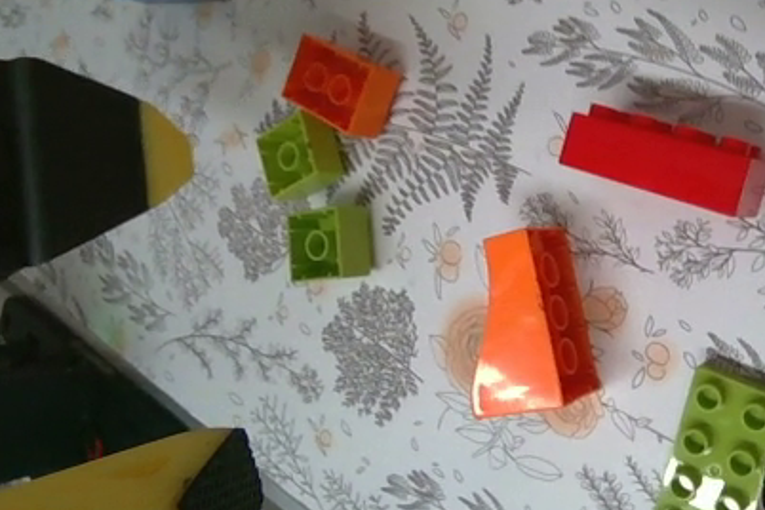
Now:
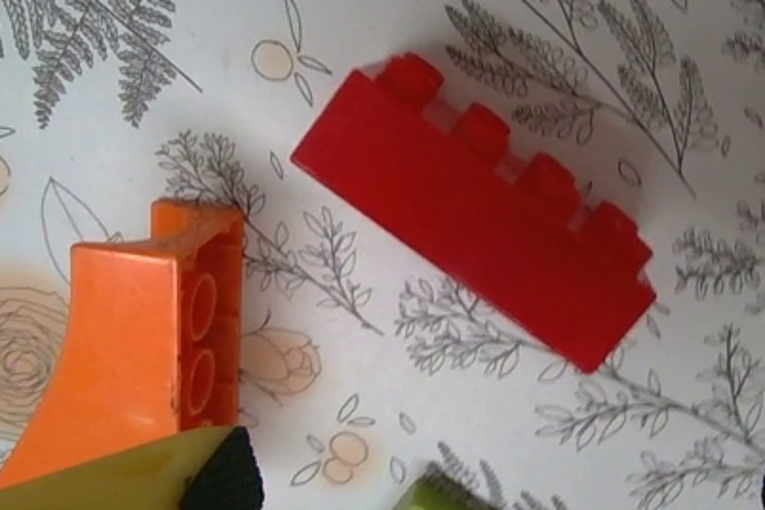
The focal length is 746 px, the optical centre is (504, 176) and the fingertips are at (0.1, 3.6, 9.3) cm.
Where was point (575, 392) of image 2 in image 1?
out of view
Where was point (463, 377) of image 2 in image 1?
[706, 284]
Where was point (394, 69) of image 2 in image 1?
[595, 110]
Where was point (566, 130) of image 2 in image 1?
[708, 118]
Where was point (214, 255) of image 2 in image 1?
[550, 244]
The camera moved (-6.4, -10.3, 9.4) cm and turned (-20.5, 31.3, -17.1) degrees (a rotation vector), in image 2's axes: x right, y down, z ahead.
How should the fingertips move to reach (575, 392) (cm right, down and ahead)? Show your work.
Same point in image 1: out of view, so can't triangulate
Depth ~ 16.3 cm
Right of the camera = (x - centre x) * depth / focal length = (575 - 504) * 16.3 / 746 = 1.6 cm
Down from the camera = (y - centre y) * depth / focal length = (392 - 176) * 16.3 / 746 = 4.7 cm
From the fingertips = (right, down, depth) - fingertips = (1.6, 4.7, 16.3) - (0.1, 3.6, 9.3) = (1.5, 1.1, 7.0) cm
Would the fingertips close on that exact spot? no
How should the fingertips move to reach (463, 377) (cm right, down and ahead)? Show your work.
Same point in image 1: (706, 284)
Lens distortion: small
With the camera's turn undone = (706, 284) rotated by (20.5, -31.3, 17.1) degrees = (290, 3)
Parallax in y = 3 - 377 = -374 px
Pixels from centre = 3 - 176 = -173 px
Depth = (focal length * move down - pixels from centre * move ahead) / parallax = (746 * (-10.3) - (-173) * 9.4) / (-374) = (-7683.8 - (-1626.2)) / (-374) = -6057.6 / (-374) = 16.2 cm
Right of the camera = (x - centre x) * depth / focal length = (463 - 504) * 16.2 / 746 = -0.9 cm
Down from the camera = (y - centre y) * depth / focal length = (377 - 176) * 16.2 / 746 = 4.4 cm
From the fingertips = (right, down, depth) - fingertips = (-0.9, 4.4, 16.2) - (0.1, 3.6, 9.3) = (-1.0, 0.8, 6.9) cm
Would the fingertips close on that exact spot? no
